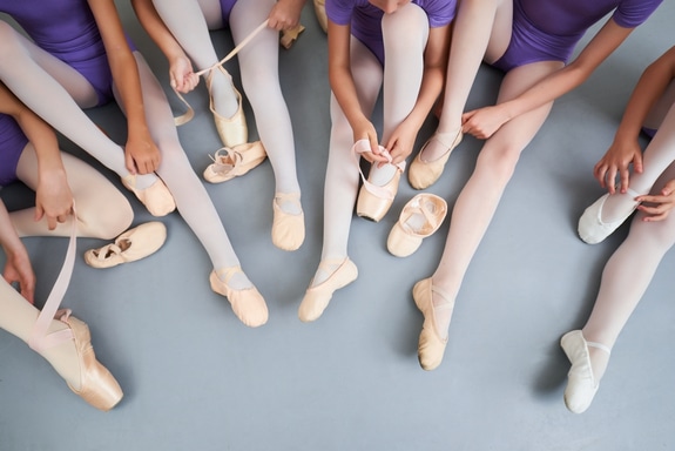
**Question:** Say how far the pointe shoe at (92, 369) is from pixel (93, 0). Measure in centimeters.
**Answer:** 67.9 centimeters

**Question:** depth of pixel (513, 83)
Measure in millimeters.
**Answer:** 1365 millimeters

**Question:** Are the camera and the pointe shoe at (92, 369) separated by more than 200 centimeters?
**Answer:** no

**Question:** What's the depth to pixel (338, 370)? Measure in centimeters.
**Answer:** 122.1 centimeters

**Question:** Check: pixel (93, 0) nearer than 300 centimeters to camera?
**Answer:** yes

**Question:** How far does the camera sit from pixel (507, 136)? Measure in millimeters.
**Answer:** 1318 millimeters

